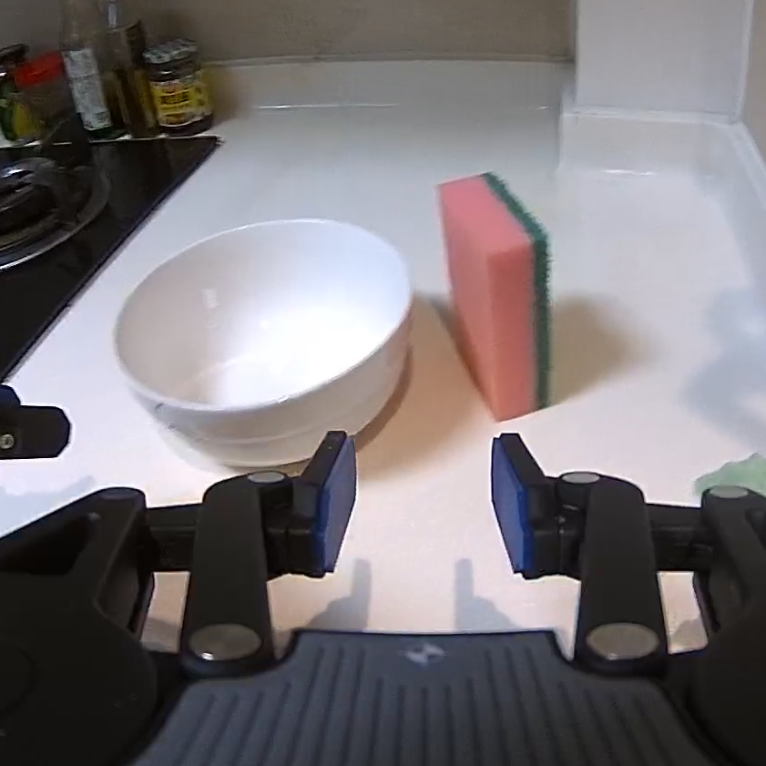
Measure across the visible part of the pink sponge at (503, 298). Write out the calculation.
Actual size ≈ 12.6 cm
Edge pixels: (486, 173), (519, 416)
Apparent size = √((519 − 486)² + (416 − 173)²) = 245 px
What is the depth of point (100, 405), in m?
0.372
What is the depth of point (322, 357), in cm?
38.5
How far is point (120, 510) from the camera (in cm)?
8.0
